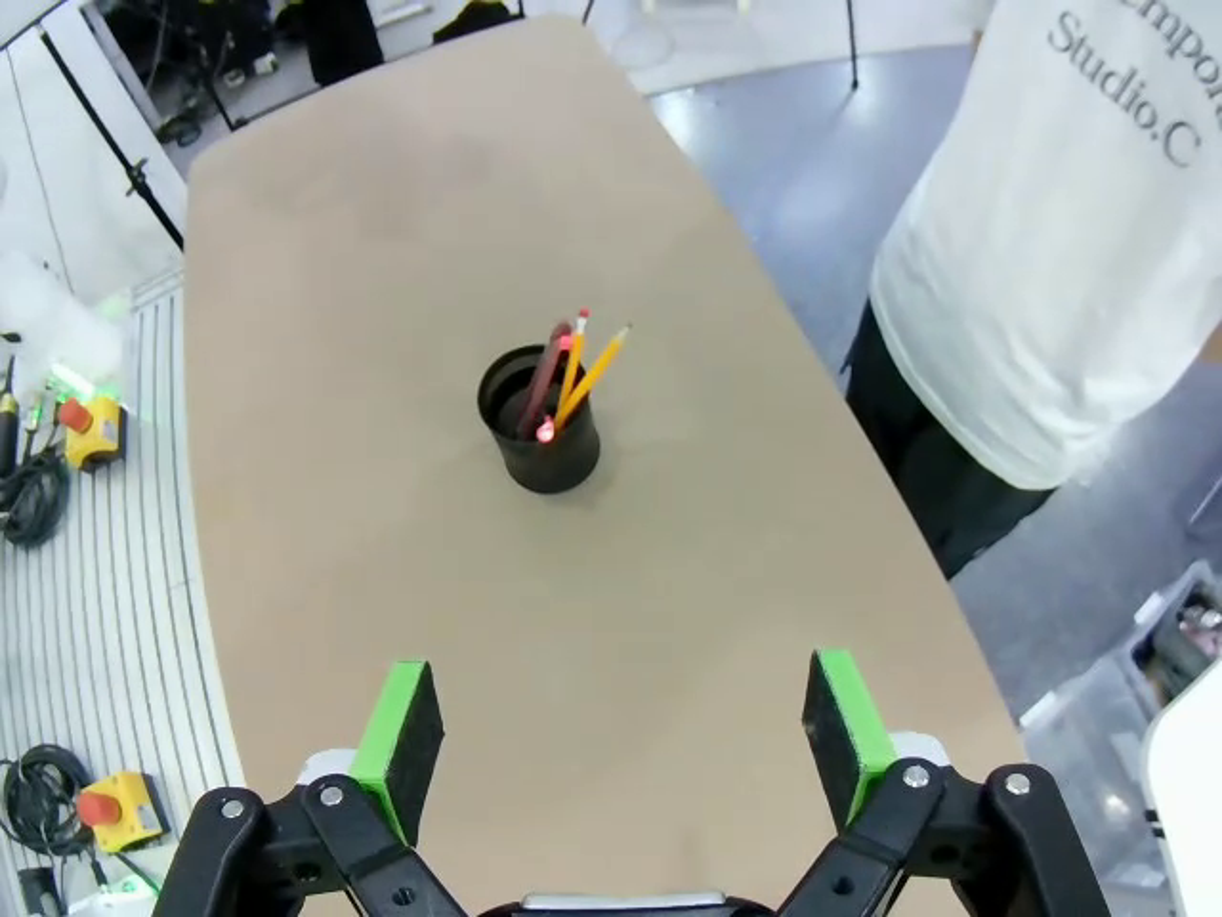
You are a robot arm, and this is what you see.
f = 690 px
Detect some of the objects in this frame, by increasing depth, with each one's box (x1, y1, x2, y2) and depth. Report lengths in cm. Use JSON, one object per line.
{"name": "yellow pencil", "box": [556, 325, 630, 428], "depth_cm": 46.8}
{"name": "black pen cup", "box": [477, 344, 600, 495], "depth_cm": 52.9}
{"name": "coiled black cable", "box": [0, 409, 69, 548], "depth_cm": 74.9}
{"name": "black tripod", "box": [40, 31, 183, 250], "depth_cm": 96.3}
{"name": "clear plastic bin", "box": [1022, 653, 1170, 904], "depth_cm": 120.6}

